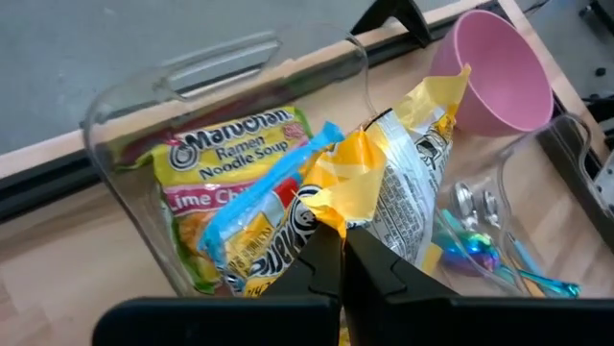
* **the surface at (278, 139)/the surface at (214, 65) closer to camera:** The surface at (214, 65)
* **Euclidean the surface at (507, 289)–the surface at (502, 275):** 18 mm
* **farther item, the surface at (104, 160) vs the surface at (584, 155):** The surface at (584, 155)
